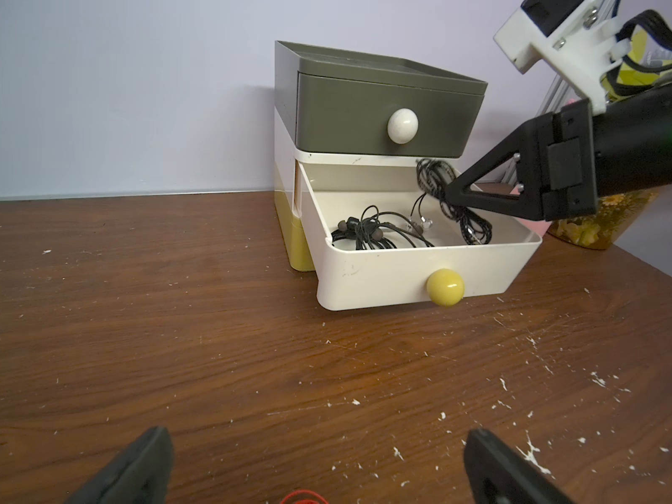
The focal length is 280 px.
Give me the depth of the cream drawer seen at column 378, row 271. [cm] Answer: 22
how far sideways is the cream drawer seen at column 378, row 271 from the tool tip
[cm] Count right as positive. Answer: 4
